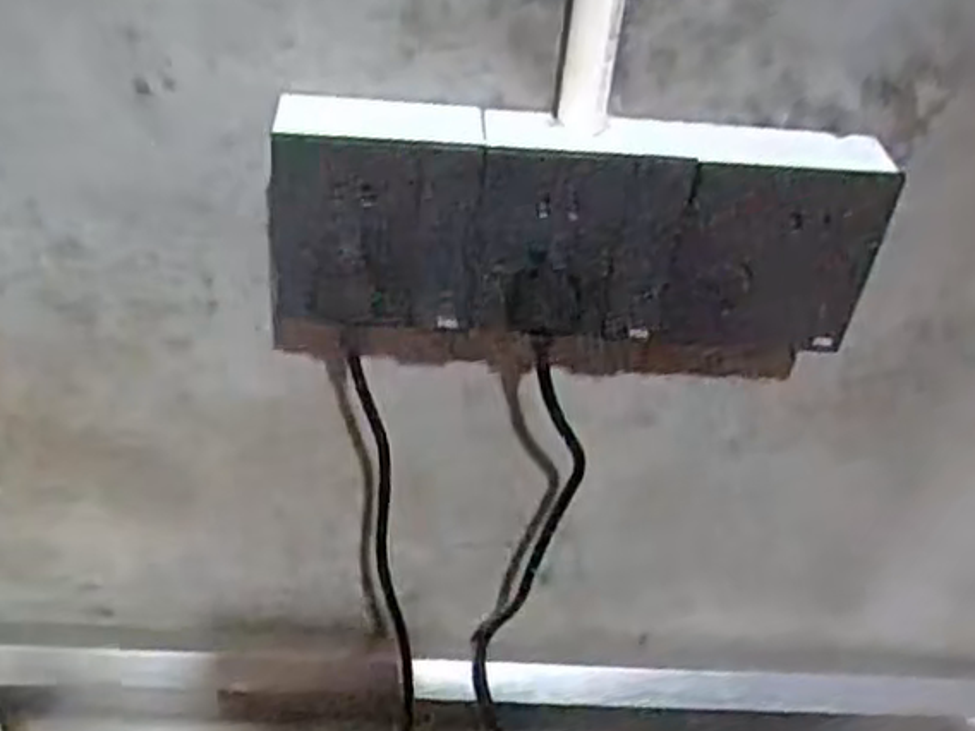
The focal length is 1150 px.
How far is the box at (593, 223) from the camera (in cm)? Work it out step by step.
Opposite edges: (269, 219), (888, 227)
Real span ≈ 27.2 cm
Span in pixels = √((888 − 269)² + (227 − 219)²) = 619 px
Depth = focal length × real span / span in pixels = 1150 × 27.2 / 619 = 50.5 cm
